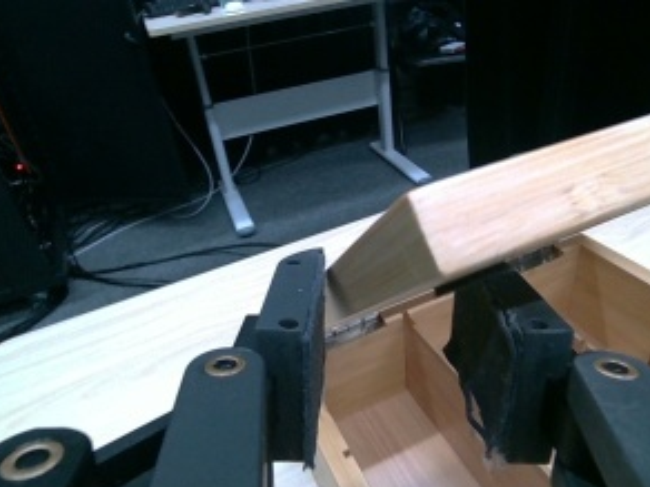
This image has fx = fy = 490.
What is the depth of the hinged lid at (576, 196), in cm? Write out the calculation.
Real size: about 1.5 cm
Edges: (556, 143), (589, 228)
Size in pixels = sqrt((589 - 556)^2 + (228 - 143)^2) = 91 px
Depth = focal length * real size / size in pixels = 490 * 1.5 / 91 = 8.1 cm
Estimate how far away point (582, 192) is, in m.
0.076
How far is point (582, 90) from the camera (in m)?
1.420
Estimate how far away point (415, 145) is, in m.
2.467
